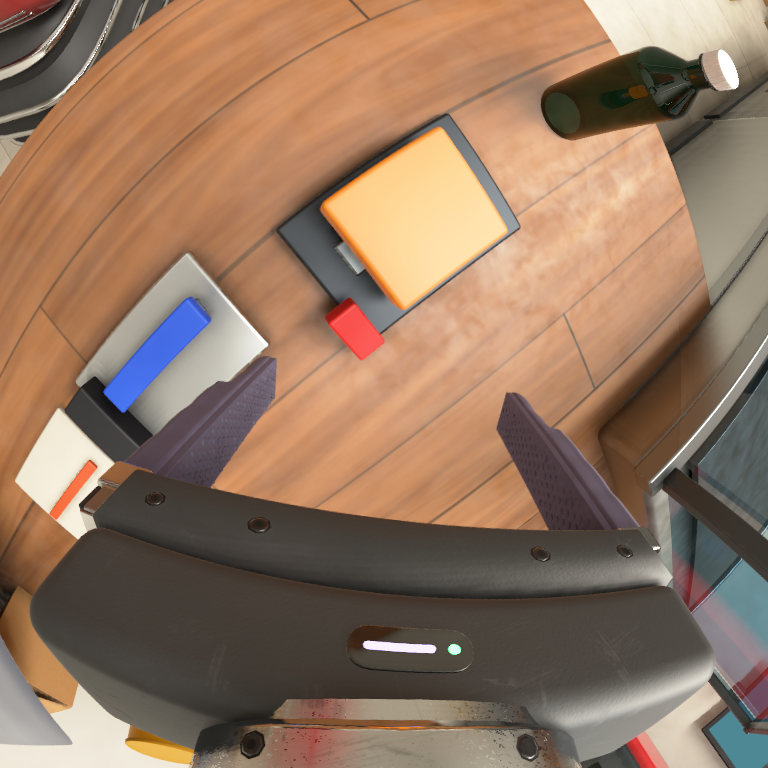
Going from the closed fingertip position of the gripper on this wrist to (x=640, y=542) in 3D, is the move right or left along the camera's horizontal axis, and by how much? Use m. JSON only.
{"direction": "right", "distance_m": 0.061}

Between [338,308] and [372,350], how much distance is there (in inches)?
2.11

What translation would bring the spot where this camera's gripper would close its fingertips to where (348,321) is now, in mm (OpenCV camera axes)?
(-34, -60, 114)

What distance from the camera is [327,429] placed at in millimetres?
398

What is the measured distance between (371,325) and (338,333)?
31mm

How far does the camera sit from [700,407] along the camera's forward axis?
37.5 cm

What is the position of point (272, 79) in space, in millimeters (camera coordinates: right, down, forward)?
(-102, -280, 258)

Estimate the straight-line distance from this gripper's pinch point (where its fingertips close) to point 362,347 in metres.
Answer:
0.144

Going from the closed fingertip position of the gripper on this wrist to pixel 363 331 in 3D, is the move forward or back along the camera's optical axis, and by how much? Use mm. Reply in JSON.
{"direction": "forward", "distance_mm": 127}

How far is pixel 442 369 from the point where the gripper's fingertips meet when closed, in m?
0.203

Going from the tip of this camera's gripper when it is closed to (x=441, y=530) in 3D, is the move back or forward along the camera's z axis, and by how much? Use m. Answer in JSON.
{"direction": "back", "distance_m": 0.133}

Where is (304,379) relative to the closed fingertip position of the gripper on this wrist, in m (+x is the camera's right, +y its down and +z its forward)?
(-0.083, -0.010, 0.165)

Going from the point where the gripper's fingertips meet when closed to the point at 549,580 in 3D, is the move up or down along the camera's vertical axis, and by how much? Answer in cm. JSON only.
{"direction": "down", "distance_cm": 3.3}

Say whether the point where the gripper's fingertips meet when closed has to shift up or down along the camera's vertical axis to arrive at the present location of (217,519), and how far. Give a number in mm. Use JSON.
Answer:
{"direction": "down", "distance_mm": 21}

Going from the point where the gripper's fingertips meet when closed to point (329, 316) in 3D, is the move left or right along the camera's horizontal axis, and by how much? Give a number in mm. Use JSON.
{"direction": "left", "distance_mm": 51}

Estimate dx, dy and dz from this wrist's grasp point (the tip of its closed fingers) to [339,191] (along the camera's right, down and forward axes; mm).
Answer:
(-37, -151, 51)

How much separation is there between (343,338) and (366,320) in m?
0.026

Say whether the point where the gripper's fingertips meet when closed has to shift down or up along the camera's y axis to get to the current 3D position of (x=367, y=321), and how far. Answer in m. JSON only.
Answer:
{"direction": "up", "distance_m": 0.061}

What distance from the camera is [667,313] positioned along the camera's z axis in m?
0.449

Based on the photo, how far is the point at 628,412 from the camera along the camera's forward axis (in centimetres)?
47.5
